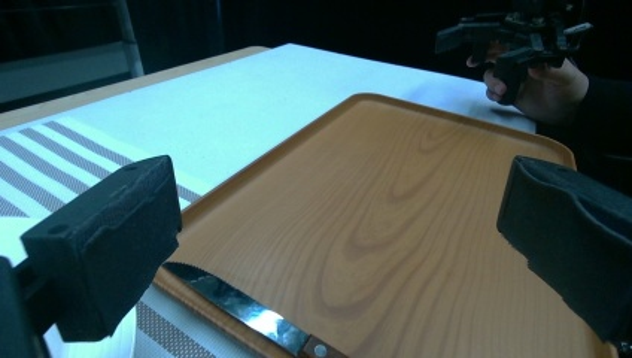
How much more distant than the spot at pixel (431, 321) is the spot at pixel (342, 79)? Answer in a sentence.

The spot at pixel (342, 79) is farther by 36.7 centimetres.

Less than 70 centimetres from the camera: is that where the spot at pixel (81, 33) is?

no

Are the camera and the spot at pixel (234, 93) more than 70 centimetres apart?

no

Quick one: the spot at pixel (201, 120) or the spot at pixel (409, 163), which is farther out from the camera? Answer in a sentence.

That's the spot at pixel (201, 120).

Looking at this photo, what's the depth of the spot at pixel (35, 108)? Tell me briefly.

Depth: 38.8 centimetres.

